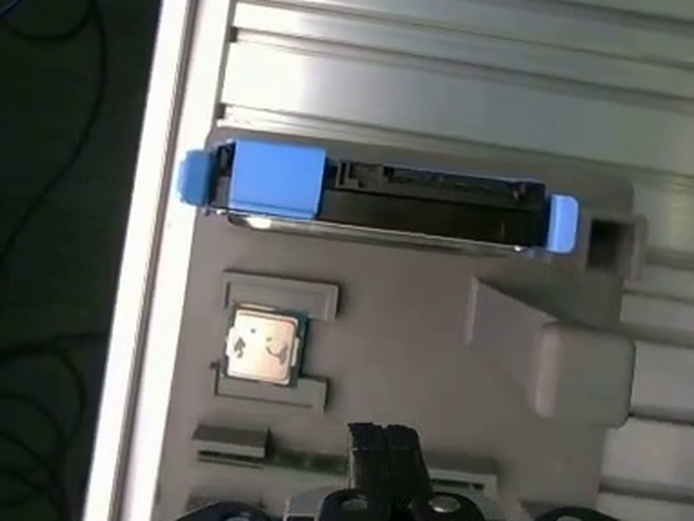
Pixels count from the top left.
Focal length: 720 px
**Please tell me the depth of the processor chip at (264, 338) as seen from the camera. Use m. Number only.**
0.345

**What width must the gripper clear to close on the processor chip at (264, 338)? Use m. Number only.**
0.034

